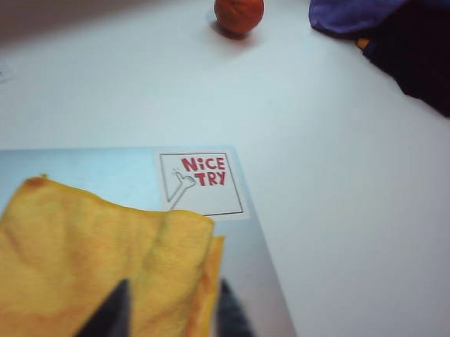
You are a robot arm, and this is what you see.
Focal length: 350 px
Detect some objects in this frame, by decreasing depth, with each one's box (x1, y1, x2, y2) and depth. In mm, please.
- black cloth: [364, 1, 450, 117]; 613 mm
- white sticker: [156, 151, 249, 219]; 370 mm

